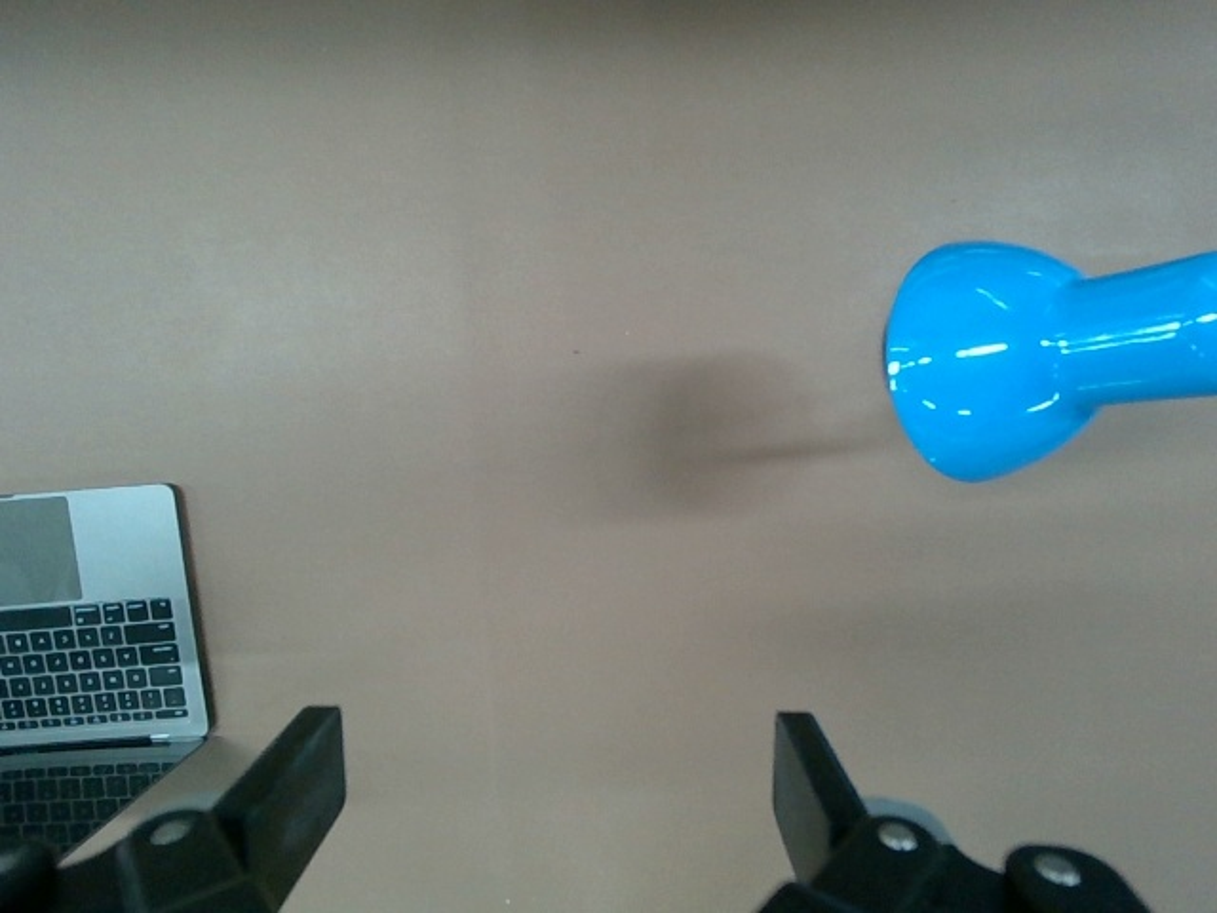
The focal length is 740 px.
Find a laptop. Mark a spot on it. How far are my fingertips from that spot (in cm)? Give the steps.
Where the fingertips would meet: at (564, 727), depth ≈ 16.4 cm
Laptop: at (103, 679), depth ≈ 59.4 cm
Ahead = object depth - fingertip depth = 59.4 - 16.4 = 43.0 cm
Right of the fingertips ≈ -40.5 cm
Down from the fingertips ≈ 12.0 cm
Distance = √(ahead² + right² + down²) = √(43.0² + (-40.5)² + 12.0²) = 60.3 cm
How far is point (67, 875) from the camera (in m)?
0.101
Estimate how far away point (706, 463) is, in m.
0.581
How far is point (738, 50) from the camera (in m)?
0.549
